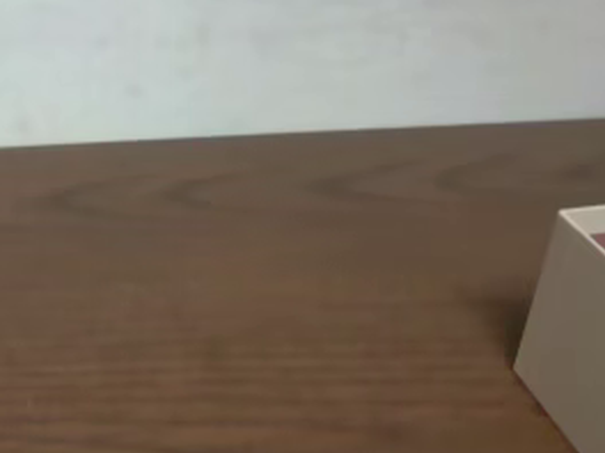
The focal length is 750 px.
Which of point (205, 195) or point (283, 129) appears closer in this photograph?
point (205, 195)

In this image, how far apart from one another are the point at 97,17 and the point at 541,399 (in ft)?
1.306

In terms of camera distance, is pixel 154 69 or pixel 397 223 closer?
pixel 397 223

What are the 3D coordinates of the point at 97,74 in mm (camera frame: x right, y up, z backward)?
(-159, 118, -564)

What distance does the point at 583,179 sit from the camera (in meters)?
0.589

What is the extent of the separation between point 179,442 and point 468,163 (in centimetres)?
36.2

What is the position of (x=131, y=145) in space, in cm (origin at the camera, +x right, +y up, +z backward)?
(-14.0, 6.6, -59.6)

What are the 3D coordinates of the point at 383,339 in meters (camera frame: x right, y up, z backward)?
(0.042, -0.060, -0.401)

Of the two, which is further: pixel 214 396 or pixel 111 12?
pixel 111 12

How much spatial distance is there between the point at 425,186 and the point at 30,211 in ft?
0.933

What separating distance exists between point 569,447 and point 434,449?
61 mm

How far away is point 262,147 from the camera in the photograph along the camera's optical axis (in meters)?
0.606

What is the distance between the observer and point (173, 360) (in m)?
0.372

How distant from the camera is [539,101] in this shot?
2.191 ft

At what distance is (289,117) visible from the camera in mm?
621

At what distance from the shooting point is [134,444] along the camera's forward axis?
0.321m

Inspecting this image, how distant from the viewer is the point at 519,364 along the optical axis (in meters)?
0.379

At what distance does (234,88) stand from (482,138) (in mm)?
214

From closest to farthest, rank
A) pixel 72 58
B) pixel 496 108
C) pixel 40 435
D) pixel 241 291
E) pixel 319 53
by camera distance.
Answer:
pixel 40 435, pixel 241 291, pixel 72 58, pixel 319 53, pixel 496 108

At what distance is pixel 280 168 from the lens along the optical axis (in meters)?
0.574

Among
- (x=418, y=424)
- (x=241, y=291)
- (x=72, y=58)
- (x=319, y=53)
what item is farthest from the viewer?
(x=319, y=53)

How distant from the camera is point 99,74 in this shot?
56.4 cm

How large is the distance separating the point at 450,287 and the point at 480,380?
0.272 feet
